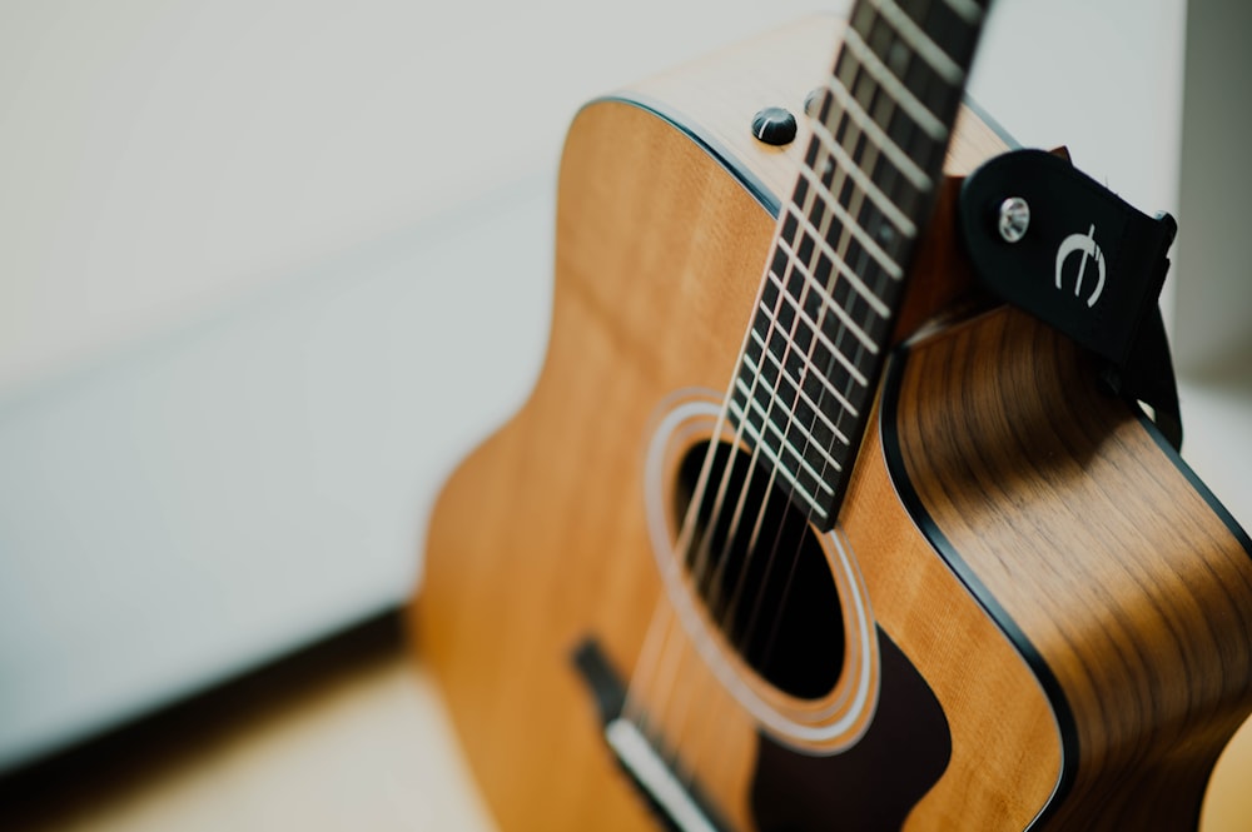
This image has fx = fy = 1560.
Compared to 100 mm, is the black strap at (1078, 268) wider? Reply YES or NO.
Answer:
NO
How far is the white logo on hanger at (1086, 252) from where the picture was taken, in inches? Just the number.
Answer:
18.8
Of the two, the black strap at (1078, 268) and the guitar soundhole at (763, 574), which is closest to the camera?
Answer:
black strap
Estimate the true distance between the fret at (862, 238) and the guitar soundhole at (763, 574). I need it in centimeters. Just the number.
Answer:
18.0
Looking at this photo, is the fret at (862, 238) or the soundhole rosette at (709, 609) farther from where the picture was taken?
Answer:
soundhole rosette
